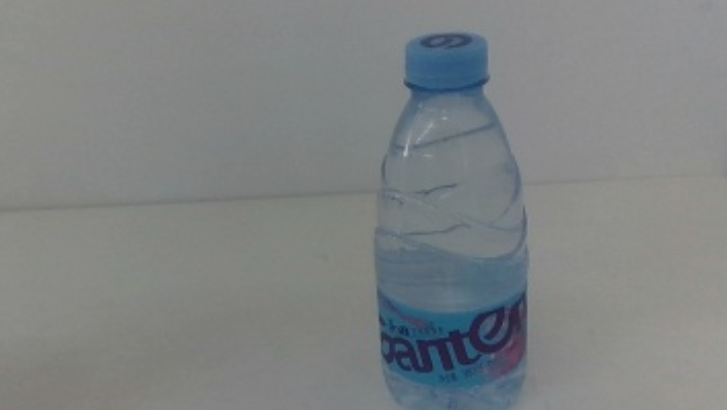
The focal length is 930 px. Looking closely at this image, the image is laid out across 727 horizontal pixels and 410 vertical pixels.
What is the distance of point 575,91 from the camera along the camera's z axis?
610 mm

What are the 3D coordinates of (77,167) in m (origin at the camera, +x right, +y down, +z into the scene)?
(-0.197, -0.026, 0.628)

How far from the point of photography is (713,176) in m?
0.635

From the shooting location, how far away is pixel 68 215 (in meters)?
0.632

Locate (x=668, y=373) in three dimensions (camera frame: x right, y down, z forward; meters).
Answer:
(0.136, 0.076, 0.431)

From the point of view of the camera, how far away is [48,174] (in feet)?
2.069

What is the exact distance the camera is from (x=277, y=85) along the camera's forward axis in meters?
0.606

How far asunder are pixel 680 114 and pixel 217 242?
30.5 centimetres

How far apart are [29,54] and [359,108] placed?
217 mm

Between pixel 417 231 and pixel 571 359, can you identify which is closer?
pixel 417 231

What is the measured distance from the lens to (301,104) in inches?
24.07

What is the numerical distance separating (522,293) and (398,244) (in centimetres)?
5.7

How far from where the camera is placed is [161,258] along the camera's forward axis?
1.848ft

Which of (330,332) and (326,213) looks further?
(326,213)

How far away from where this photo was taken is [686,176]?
0.637 m

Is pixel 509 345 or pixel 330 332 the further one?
pixel 330 332

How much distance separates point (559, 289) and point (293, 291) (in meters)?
0.143

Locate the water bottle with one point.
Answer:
[452, 248]
